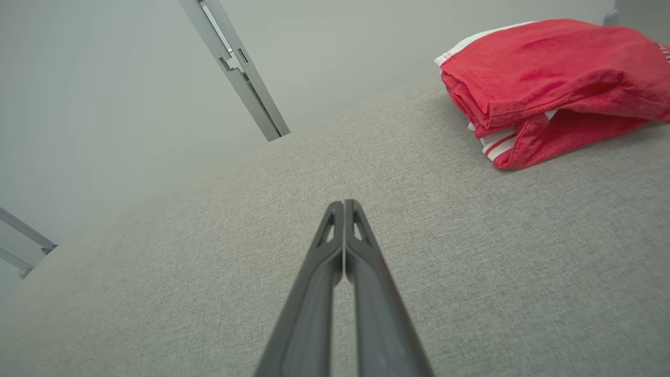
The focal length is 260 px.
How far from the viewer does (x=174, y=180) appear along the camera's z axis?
85.3cm

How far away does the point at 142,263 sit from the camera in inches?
12.25

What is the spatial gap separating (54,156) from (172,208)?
72.7cm

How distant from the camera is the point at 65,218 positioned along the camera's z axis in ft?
2.98

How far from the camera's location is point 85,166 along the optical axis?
2.608 ft

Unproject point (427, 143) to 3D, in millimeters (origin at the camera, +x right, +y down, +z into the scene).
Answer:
(103, -47, 279)

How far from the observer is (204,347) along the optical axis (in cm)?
20.1

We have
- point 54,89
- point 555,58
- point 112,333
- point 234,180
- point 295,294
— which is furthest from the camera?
point 54,89

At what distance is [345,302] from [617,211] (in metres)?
0.20

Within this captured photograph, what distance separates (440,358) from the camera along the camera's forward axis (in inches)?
5.78

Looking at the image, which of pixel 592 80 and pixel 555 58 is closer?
pixel 592 80

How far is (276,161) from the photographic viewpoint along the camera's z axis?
0.38 metres

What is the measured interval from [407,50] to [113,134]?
87.5cm

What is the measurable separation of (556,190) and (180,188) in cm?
50.9

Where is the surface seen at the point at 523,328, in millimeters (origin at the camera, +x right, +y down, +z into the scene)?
(109, 81, 142)

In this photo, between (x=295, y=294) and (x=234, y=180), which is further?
(x=234, y=180)

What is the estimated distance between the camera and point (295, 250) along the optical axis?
9.25 inches

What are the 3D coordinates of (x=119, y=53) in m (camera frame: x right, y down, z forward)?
(-0.530, -0.333, 0.620)

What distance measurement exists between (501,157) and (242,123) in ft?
2.31

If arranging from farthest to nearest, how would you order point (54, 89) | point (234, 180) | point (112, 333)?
point (54, 89)
point (234, 180)
point (112, 333)

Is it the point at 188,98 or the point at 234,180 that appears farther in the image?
the point at 188,98

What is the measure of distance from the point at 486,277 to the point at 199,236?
293 millimetres

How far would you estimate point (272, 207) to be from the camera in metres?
0.29
